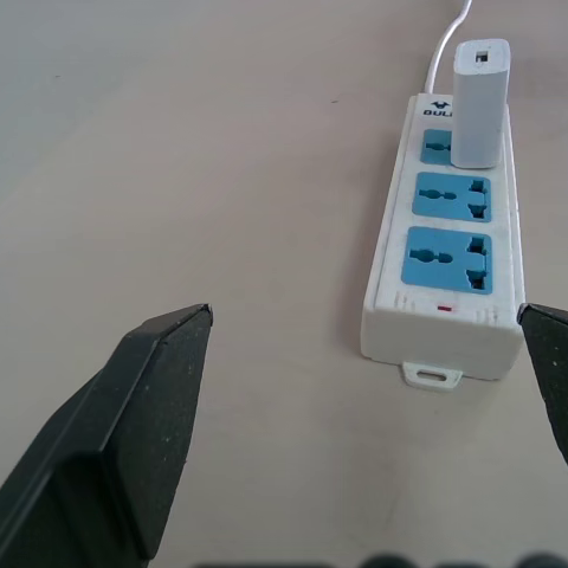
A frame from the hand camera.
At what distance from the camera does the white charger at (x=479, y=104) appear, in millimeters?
around 192 millimeters
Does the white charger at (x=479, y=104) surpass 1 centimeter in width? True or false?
true
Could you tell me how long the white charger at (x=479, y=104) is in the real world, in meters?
around 0.054 meters
